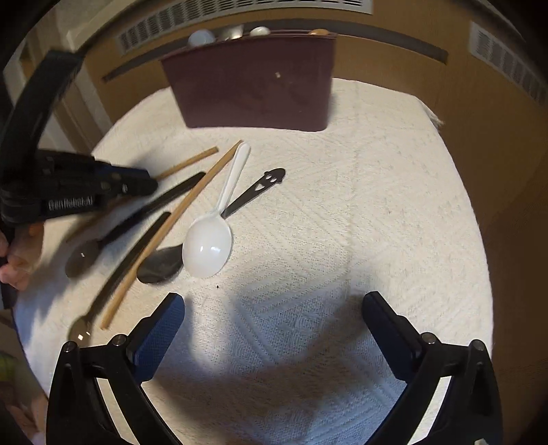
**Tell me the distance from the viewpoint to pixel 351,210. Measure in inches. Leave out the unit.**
5.7

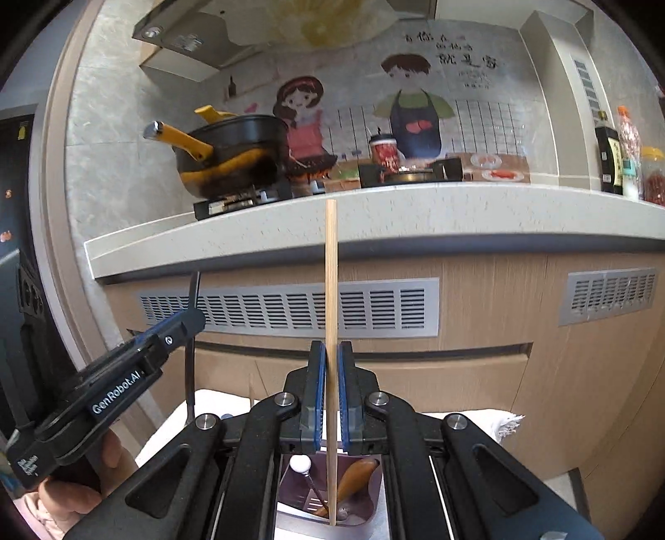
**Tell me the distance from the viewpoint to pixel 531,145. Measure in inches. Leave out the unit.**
22.8

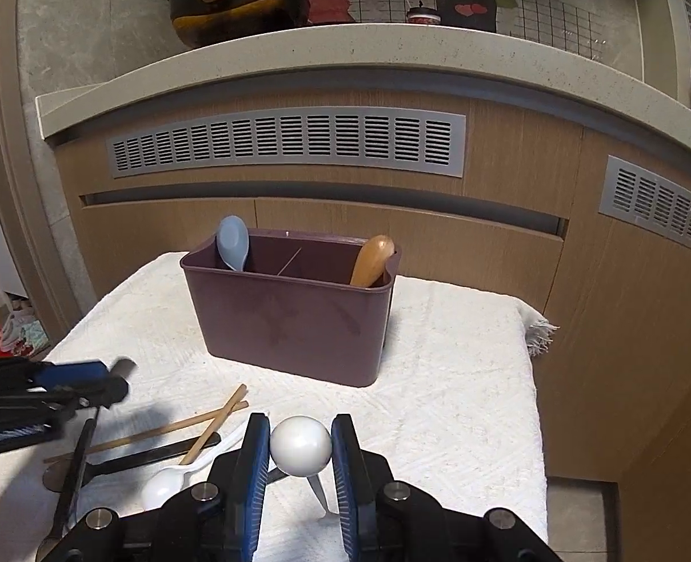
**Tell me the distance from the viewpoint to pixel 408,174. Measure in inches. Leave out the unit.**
17.0

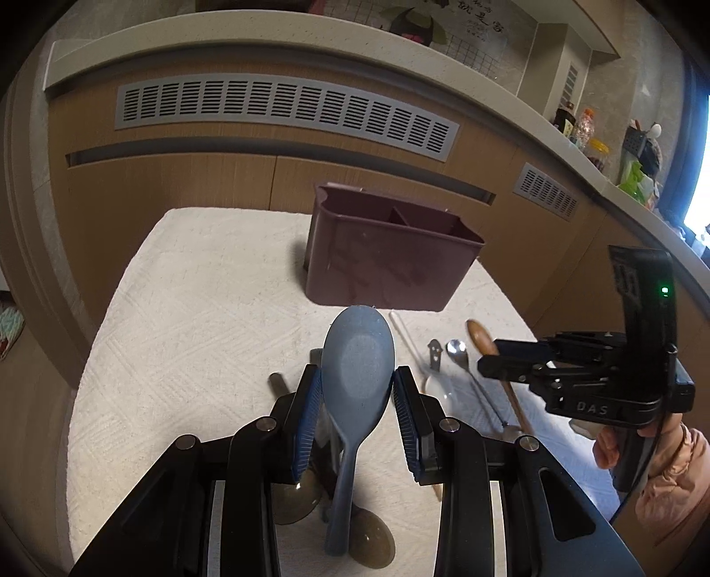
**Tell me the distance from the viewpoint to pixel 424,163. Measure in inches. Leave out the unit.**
17.0

